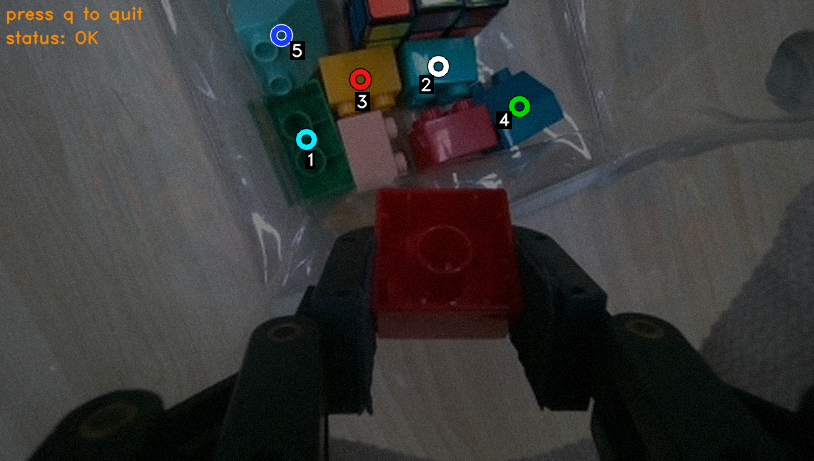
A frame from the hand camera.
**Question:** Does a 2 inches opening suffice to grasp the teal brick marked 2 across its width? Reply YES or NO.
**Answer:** YES

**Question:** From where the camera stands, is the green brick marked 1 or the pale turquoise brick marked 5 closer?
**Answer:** The pale turquoise brick is closer.

